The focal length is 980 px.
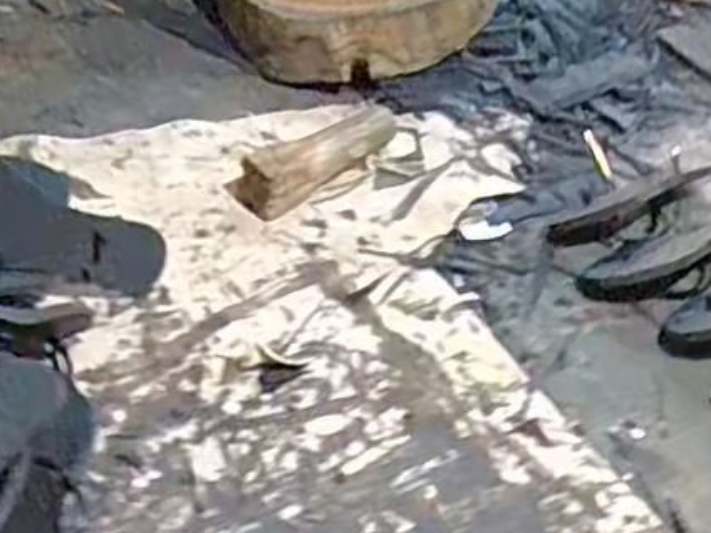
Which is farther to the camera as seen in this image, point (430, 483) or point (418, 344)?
point (418, 344)

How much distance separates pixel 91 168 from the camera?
1033 millimetres

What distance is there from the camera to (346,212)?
3.452 feet

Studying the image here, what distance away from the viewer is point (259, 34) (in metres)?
1.252

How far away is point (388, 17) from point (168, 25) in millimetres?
289

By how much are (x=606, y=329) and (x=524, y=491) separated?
23.6 cm

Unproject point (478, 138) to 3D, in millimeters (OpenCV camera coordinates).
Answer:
(147, -153, 1176)

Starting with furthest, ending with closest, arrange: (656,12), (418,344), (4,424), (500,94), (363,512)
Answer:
(656,12)
(500,94)
(418,344)
(363,512)
(4,424)

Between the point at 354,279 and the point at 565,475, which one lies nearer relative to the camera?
the point at 565,475

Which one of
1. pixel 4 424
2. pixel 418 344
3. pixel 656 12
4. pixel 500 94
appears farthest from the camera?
pixel 656 12

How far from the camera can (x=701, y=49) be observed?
1406 mm

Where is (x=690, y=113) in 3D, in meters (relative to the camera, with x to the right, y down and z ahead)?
(0.442, -0.203, 1.302)

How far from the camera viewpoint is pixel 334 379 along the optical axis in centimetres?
87.4

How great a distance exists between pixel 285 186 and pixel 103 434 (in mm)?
348

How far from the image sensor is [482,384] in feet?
2.919

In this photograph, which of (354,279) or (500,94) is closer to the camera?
(354,279)

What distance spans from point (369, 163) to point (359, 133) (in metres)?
0.039

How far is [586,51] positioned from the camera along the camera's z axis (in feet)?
4.370

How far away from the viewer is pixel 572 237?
1.065 metres

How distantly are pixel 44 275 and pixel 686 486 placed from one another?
23.41 inches

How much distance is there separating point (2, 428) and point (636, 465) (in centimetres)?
52.3

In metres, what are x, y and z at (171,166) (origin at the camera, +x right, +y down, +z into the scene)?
(-0.197, -0.107, 1.054)

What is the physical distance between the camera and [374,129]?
3.647 feet
